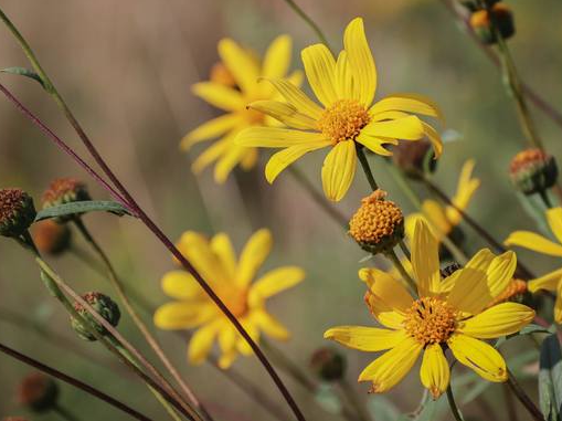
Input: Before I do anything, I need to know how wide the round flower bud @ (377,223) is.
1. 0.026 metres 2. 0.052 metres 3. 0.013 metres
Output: 3. 0.013 metres
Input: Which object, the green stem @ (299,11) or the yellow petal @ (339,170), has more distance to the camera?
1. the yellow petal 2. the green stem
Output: 2. the green stem
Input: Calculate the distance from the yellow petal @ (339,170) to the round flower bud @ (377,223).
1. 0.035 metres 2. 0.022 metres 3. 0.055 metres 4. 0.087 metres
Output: 2. 0.022 metres
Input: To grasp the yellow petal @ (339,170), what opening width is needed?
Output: 0.007 metres
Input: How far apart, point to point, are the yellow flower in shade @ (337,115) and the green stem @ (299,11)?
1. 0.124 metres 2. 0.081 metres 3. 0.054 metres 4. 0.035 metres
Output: 3. 0.054 metres
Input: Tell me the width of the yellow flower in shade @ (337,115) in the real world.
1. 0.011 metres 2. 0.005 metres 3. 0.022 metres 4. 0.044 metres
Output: 4. 0.044 metres
